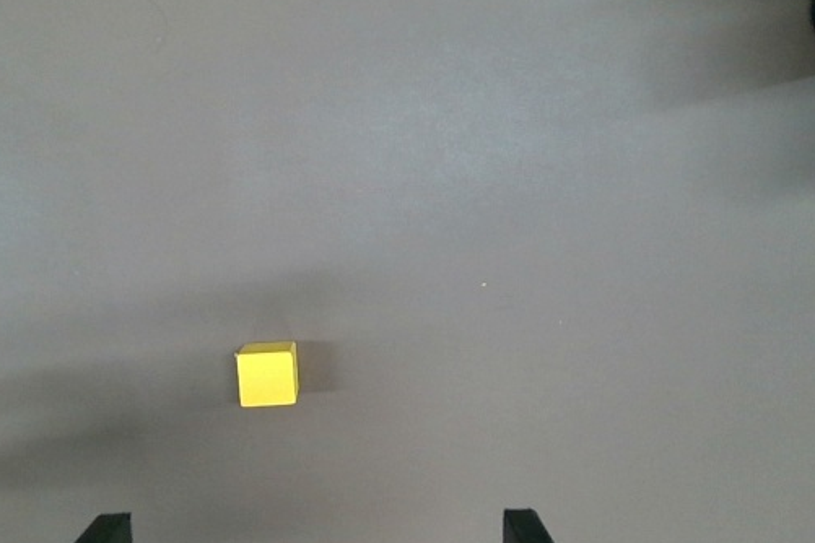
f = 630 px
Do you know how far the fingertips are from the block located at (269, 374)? Around 403 mm, I'd say.
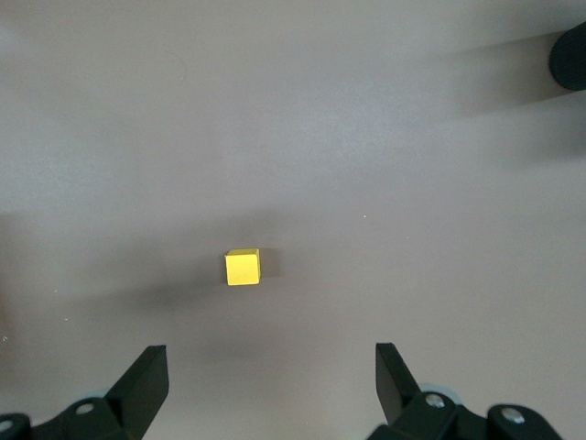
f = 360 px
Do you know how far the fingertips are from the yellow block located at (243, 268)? Around 404 mm, I'd say.
